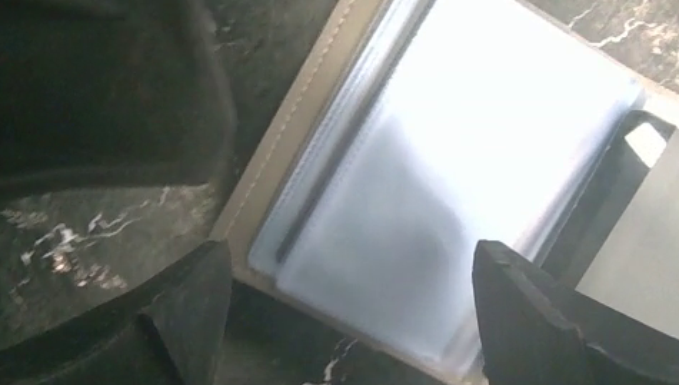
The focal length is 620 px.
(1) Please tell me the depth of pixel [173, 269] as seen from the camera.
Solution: roughly 125 mm
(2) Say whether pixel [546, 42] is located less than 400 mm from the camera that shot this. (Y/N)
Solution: Y
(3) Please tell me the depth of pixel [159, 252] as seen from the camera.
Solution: roughly 178 mm
